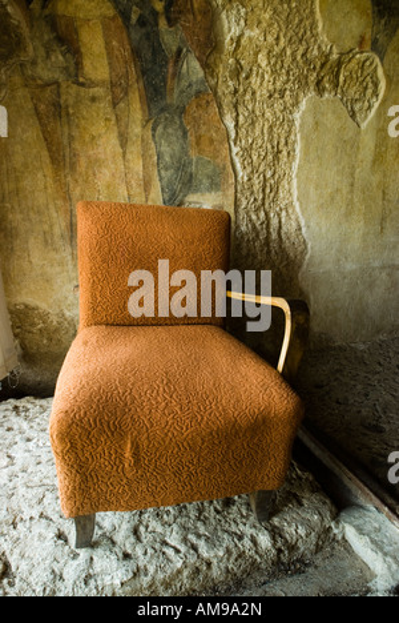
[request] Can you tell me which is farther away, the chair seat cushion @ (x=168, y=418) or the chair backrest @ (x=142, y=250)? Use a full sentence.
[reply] Comparing how far the chair seat cushion @ (x=168, y=418) and the chair backrest @ (x=142, y=250) are from the camera, the farther is the chair backrest.
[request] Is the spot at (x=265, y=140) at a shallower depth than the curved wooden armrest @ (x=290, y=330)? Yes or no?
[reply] No
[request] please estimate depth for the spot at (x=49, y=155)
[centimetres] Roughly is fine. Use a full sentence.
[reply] From where the picture was taken, the spot at (x=49, y=155) is about 144 cm away.
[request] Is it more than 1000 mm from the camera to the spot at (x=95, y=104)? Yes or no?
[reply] Yes
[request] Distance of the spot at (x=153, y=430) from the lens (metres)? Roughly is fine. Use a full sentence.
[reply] Looking through the camera, the spot at (x=153, y=430) is about 0.83 m away.
